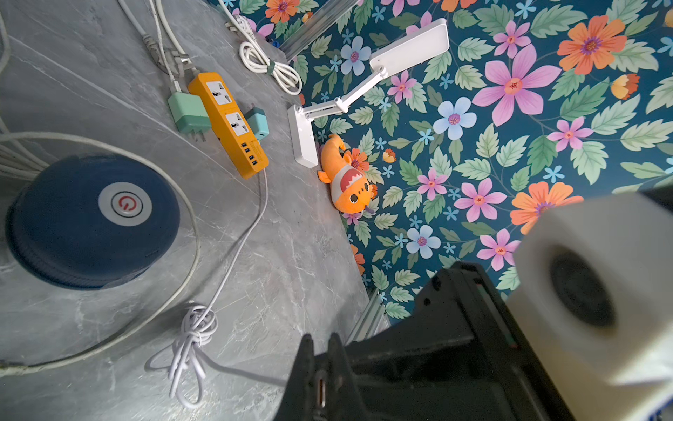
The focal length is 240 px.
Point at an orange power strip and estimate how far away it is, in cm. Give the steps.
Position in the image: (229, 124)
Endpoints: (214, 132), (243, 114)
Apparent size = sqrt((243 - 214)^2 + (132 - 114)^2) = 34 px
Physical size ≈ 5.4 cm
Depth = focal length * physical size / apparent size = 240 * 5.4 / 34 = 38.1 cm
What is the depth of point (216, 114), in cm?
36.3
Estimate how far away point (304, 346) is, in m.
0.085
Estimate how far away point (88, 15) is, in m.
0.277
